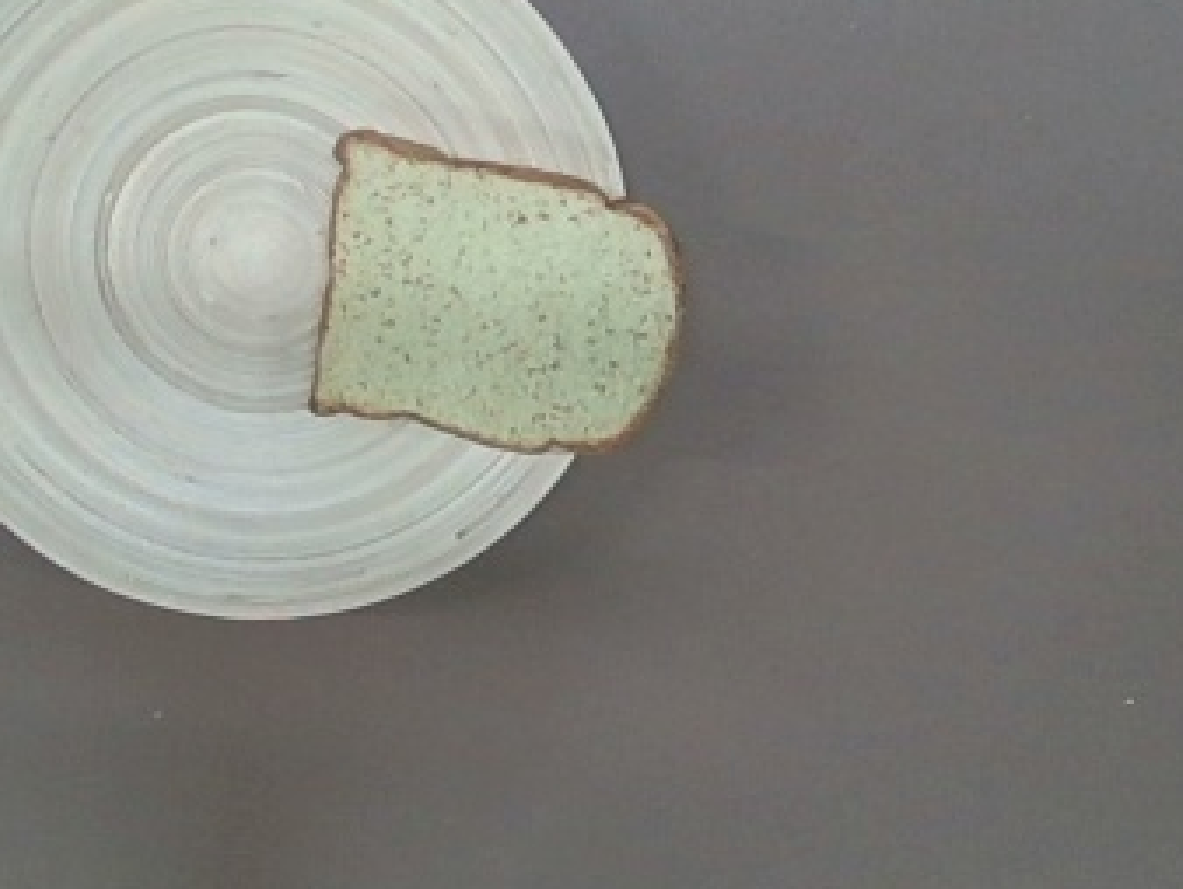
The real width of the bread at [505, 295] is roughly 0.140 meters.
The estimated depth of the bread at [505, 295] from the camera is 0.528 meters.
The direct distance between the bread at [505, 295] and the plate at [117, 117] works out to 0.170 meters.
